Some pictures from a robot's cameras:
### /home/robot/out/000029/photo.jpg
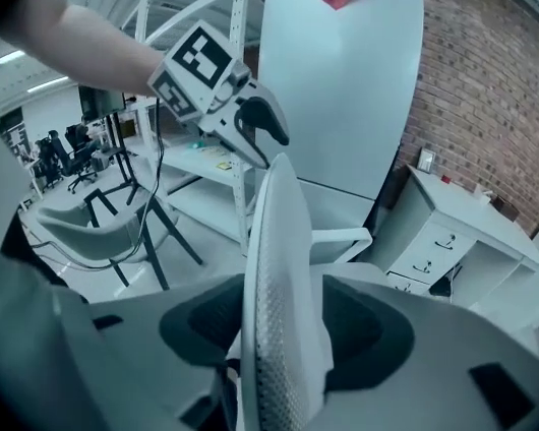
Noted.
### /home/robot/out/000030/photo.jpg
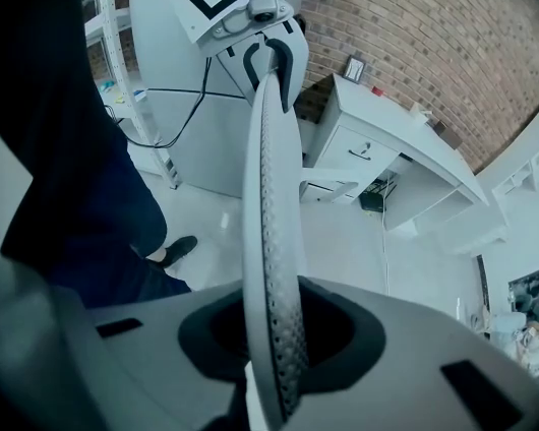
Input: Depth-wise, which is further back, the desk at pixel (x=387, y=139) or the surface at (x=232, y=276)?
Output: surface at (x=232, y=276)
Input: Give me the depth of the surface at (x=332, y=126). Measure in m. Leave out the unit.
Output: 0.517
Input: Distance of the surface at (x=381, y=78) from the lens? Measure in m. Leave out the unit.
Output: 0.571
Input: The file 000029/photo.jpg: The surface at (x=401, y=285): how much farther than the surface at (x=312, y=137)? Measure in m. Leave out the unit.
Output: 0.205
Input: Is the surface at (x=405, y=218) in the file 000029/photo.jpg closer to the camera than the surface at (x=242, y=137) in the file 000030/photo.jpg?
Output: no
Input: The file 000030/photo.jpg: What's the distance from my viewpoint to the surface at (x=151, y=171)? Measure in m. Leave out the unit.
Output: 0.891
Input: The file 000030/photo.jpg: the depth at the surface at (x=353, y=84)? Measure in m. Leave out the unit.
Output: 0.595
